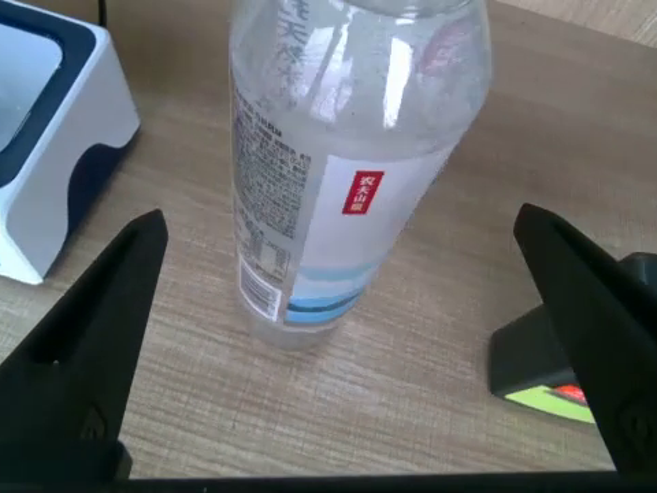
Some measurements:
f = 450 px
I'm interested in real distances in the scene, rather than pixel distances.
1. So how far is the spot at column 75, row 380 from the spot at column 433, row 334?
Estimated: 20.4cm.
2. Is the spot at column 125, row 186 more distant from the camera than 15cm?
yes
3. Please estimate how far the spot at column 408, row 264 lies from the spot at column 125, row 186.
Just about 17.3cm.
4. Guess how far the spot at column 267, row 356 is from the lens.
23.2cm, roughly.
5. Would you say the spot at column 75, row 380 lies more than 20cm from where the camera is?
no
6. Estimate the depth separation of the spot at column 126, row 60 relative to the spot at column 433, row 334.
It's 4.4cm deeper.
